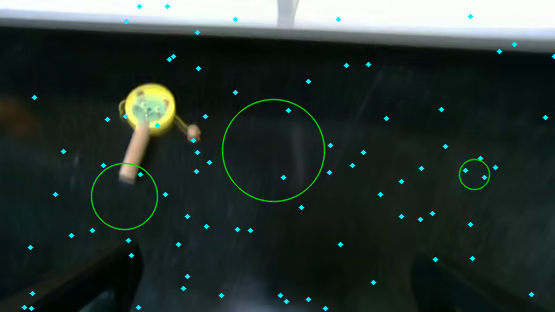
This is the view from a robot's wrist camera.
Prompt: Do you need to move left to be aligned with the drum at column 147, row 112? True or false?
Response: true

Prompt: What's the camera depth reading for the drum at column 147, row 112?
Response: 28.8 cm

